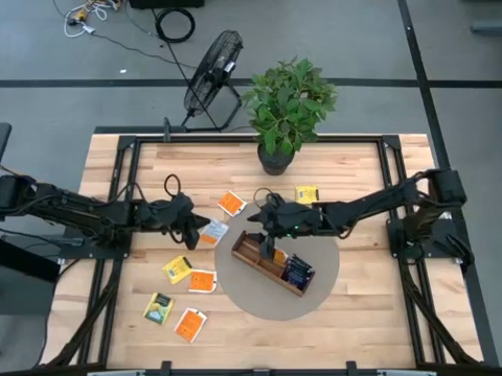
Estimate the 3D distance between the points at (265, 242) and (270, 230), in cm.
4.3
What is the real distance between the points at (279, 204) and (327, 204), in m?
0.14
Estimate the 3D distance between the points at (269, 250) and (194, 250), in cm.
21.4
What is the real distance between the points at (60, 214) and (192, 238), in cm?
32.5
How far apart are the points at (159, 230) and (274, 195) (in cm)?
32.2
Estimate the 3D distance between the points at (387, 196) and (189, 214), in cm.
53.4
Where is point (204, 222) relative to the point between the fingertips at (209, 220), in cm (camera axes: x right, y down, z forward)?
-1.2, 0.4, -2.2
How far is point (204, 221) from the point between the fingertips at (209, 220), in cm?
2.8
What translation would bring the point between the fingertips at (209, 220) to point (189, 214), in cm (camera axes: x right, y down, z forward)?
-5.1, -2.2, -4.3
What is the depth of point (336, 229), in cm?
78.3
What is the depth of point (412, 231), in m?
0.89
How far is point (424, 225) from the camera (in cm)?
85.0
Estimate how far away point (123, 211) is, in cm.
83.2
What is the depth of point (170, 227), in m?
0.90
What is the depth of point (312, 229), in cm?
81.3
